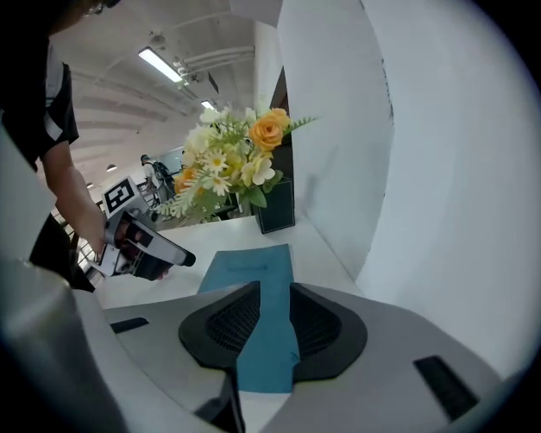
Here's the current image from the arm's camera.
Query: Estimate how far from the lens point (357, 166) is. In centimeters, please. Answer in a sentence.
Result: The estimated depth of point (357, 166) from the camera is 13.3 cm.
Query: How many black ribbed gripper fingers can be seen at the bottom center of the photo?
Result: There are two black ribbed gripper fingers.
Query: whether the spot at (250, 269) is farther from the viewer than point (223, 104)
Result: no
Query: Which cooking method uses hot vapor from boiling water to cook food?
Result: Steaming
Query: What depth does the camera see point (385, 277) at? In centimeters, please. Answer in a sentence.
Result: Point (385, 277) appears at a camera distance of 11.6 cm.
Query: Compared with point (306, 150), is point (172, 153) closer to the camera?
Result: no
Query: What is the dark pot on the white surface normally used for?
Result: Holding flowers or plants
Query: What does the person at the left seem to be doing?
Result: Holding a hand-held gripper device
